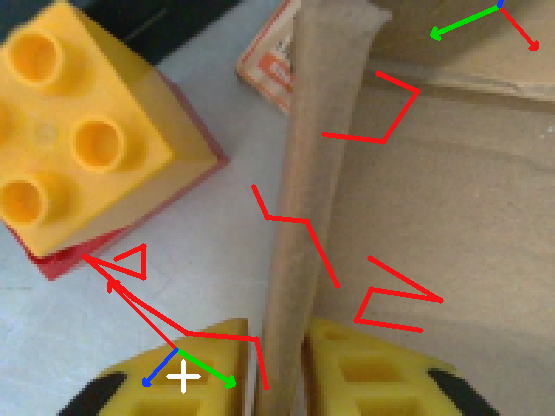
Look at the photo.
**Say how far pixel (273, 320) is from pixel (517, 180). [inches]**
3.9

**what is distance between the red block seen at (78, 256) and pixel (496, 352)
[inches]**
5.7

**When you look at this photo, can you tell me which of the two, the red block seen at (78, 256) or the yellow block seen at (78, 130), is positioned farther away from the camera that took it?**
red block

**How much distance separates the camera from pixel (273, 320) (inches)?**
2.5

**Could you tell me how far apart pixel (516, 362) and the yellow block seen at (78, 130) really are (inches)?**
6.0

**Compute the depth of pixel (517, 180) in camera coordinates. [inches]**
4.4

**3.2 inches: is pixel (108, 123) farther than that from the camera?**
No

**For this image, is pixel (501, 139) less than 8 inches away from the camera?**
Yes

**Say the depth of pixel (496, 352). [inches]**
4.8

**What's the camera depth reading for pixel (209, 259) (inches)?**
4.7

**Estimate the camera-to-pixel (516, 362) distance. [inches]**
4.8

